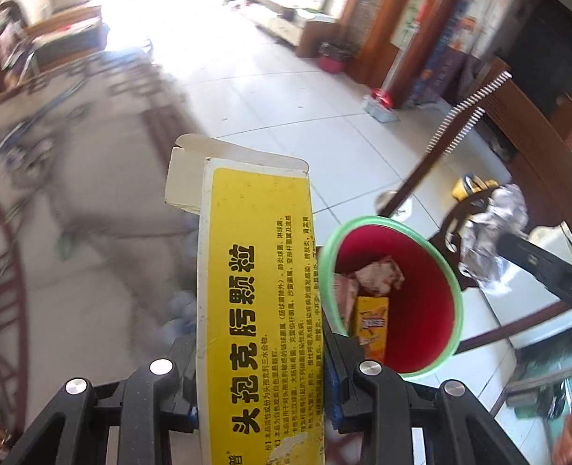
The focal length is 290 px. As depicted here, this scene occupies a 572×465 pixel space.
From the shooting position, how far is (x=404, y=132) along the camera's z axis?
187.9 centimetres

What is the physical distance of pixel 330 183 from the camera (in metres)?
1.40

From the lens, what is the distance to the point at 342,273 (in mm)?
486

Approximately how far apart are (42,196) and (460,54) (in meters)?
2.86

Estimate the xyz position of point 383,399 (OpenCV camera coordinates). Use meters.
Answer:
(0.026, 0.043, 0.062)

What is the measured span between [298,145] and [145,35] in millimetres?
1617

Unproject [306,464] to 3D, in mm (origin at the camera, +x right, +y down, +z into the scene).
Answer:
(8, 77, 73)

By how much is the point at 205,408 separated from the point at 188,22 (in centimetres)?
327.5

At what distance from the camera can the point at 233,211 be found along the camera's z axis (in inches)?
3.41

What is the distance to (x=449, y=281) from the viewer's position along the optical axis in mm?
401

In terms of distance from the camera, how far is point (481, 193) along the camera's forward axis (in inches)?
16.66

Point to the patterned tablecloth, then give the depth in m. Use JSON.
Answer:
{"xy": [32, 208], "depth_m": 0.218}

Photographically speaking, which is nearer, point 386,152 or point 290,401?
point 290,401

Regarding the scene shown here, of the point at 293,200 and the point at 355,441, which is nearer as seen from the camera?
the point at 293,200

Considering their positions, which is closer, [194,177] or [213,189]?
[213,189]

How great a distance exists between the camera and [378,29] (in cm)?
169.9

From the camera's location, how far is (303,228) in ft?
0.31

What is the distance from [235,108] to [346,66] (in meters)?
1.21
